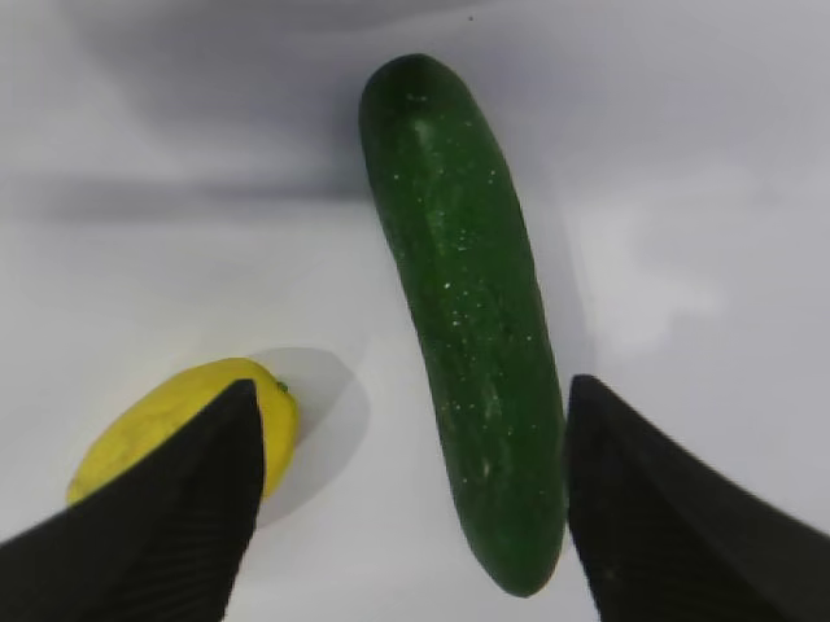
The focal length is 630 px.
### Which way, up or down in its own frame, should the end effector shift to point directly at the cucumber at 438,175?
up

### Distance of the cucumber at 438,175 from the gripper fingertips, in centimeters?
approx. 8.2 centimeters

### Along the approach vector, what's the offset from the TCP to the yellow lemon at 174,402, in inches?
approx. 1.7 inches

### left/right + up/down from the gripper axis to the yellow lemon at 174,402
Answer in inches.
left: 2.4 inches, down: 0.9 inches

